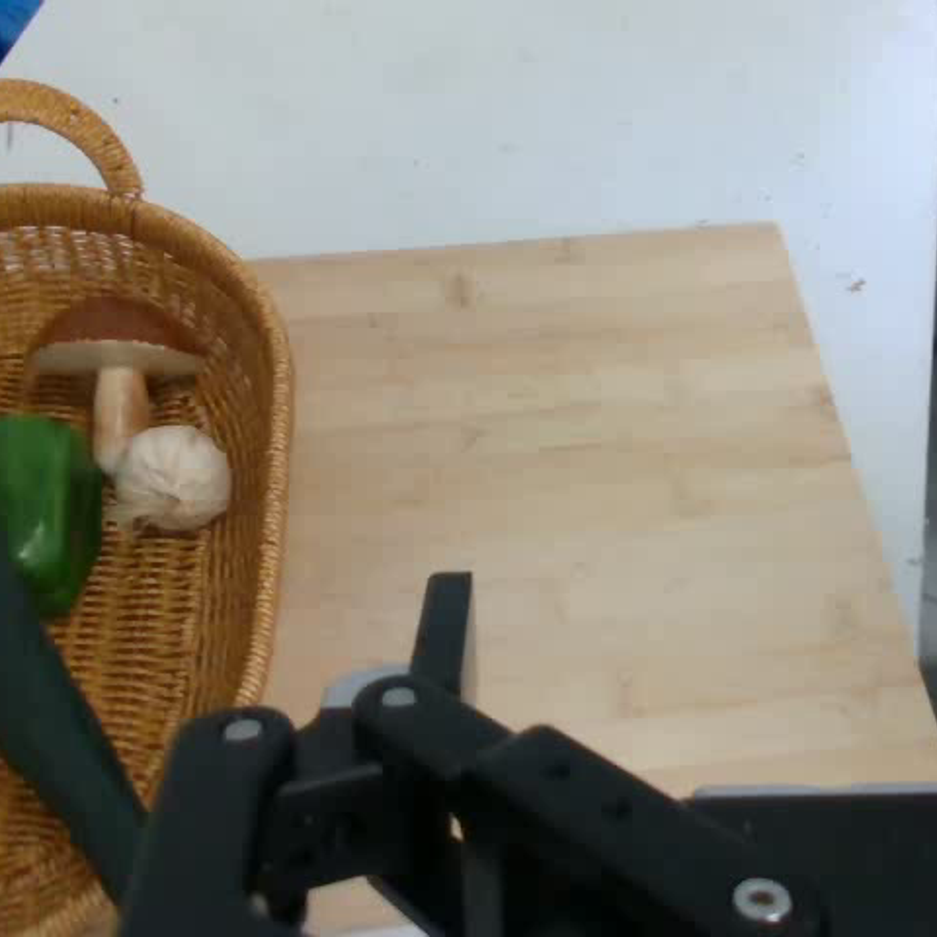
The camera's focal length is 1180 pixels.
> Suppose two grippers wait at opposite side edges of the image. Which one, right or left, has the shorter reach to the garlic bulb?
left
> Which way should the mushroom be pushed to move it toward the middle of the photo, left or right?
right
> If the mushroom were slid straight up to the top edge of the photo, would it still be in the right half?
no
